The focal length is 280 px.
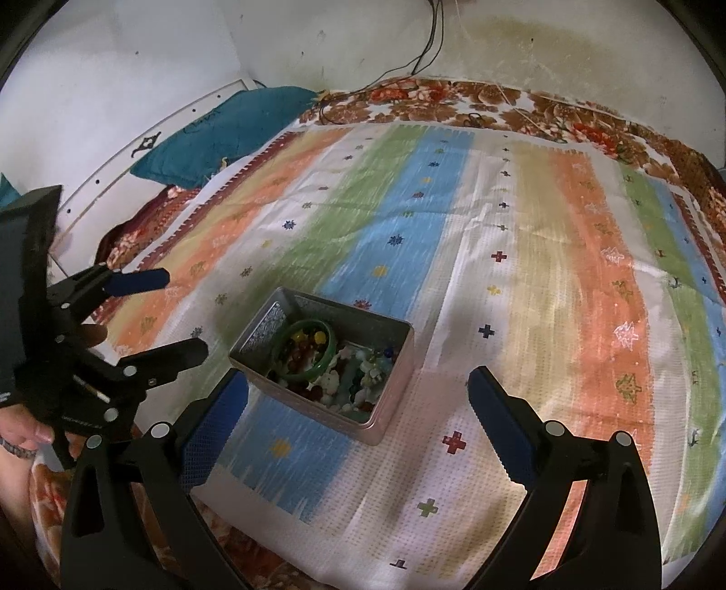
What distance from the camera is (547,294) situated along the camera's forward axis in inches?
10.65

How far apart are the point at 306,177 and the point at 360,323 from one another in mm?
423

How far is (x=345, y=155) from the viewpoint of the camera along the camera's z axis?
57.1 centimetres

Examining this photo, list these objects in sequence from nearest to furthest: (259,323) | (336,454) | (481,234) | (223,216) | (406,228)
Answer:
(336,454)
(259,323)
(481,234)
(406,228)
(223,216)

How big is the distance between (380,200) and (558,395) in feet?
1.248

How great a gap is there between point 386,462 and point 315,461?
6.2 cm

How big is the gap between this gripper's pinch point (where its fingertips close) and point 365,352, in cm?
14.3

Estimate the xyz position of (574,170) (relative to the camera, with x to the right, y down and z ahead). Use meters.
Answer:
(0.451, -0.268, 0.421)

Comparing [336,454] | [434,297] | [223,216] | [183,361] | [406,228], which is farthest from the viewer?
[223,216]

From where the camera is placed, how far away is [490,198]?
39.1 cm

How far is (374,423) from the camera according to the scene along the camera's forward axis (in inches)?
7.00

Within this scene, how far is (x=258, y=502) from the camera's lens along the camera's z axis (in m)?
0.184

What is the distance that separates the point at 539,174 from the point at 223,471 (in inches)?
25.85

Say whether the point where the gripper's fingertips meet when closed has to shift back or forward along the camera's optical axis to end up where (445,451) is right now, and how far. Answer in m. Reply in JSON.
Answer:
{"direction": "forward", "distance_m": 0.064}

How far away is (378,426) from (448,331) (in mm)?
126

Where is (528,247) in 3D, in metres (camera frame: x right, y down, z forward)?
(0.216, -0.064, 0.314)

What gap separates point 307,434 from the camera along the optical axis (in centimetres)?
22.9

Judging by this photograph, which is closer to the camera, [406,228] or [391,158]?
[406,228]

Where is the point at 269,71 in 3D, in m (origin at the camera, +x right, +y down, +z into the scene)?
(-0.416, -1.015, 0.897)

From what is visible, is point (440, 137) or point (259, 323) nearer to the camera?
point (259, 323)

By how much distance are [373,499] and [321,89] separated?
1.260 metres

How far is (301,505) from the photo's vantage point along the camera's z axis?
18.1 cm

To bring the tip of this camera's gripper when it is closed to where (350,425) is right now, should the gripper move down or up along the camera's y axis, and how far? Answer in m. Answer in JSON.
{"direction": "down", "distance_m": 0.049}

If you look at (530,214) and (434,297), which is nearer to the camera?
(434,297)

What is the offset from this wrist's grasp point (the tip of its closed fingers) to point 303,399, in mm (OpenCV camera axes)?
(-43, 37, 60)

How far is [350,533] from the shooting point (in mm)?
160

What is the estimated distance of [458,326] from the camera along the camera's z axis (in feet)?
0.891
